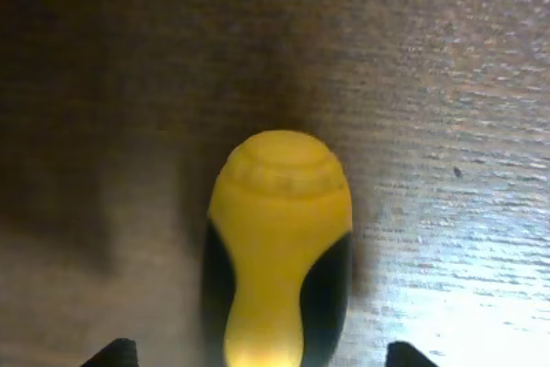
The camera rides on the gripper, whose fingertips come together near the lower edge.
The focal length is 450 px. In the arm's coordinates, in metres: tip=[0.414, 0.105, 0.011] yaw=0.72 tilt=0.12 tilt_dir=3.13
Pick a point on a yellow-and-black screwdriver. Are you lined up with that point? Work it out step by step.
Yellow-and-black screwdriver: at (278, 261)
Where the gripper would land: (259, 364)
Gap right in the image ≈ 0.004 m
Gap up in the image ≈ 0.030 m
Image right, in the arm's axes = (cos(yaw), sin(yaw)) = (cos(0.72), sin(0.72)) = (0.752, 0.659)
Image up, in the arm's axes = (-sin(yaw), cos(yaw)) = (-0.659, 0.752)
Move = gap right × image right + gap up × image up = 0.004 × (0.752, 0.659) + 0.030 × (-0.659, 0.752) = (-0.017, 0.025) m
New position = tip + move = (0.414, 0.105) + (-0.017, 0.025) = (0.397, 0.130) m
Distance to move = √((-0.017)² + 0.025²) = 0.030 m
Lined up (within 0.02 m)? 0.030 ≥ 0.02, so no
